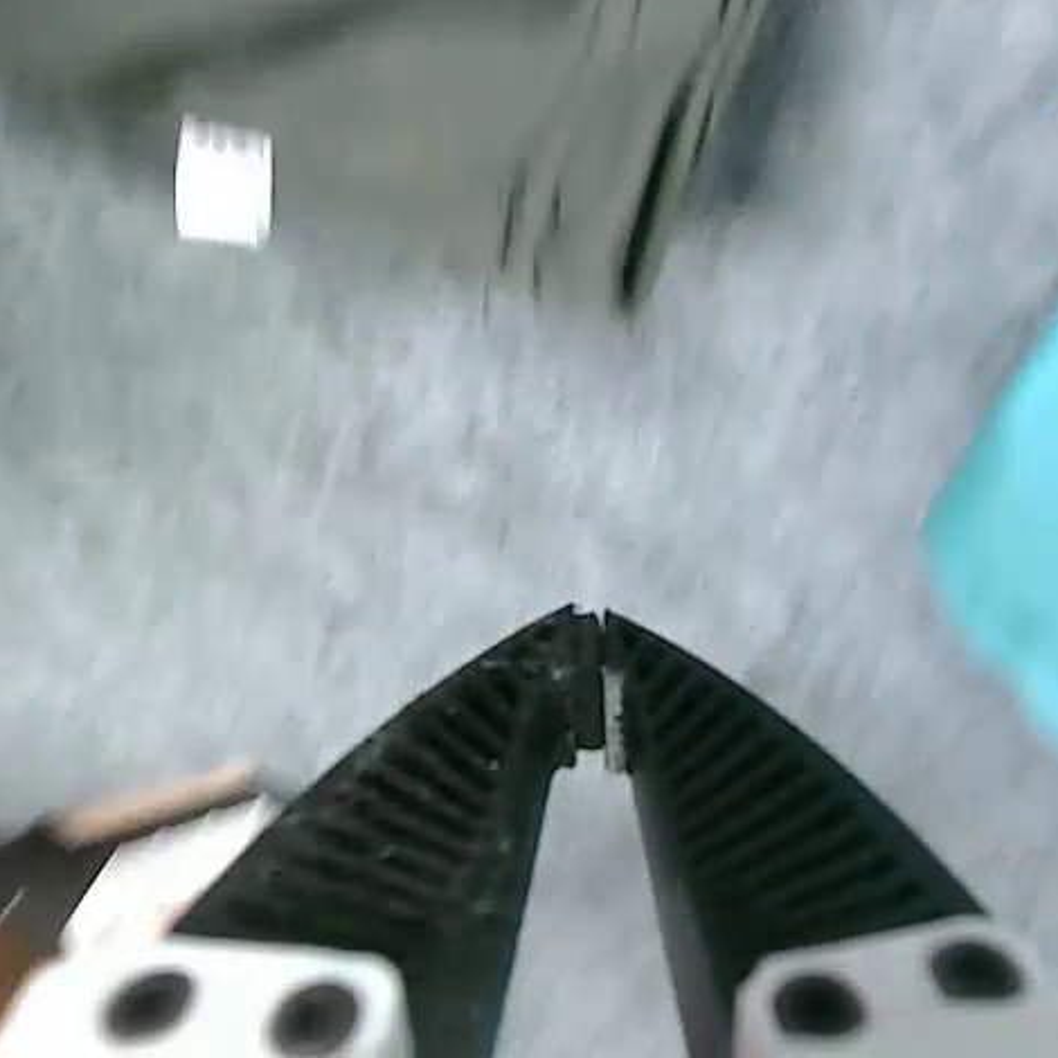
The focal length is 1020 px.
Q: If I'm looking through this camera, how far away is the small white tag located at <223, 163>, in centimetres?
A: 18.9 centimetres
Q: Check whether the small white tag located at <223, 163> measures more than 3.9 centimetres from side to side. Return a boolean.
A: false
